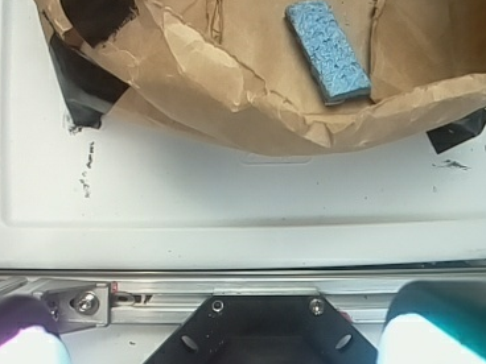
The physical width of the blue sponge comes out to 0.027 m.
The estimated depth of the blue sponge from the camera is 0.268 m.
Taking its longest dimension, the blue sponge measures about 0.069 m.
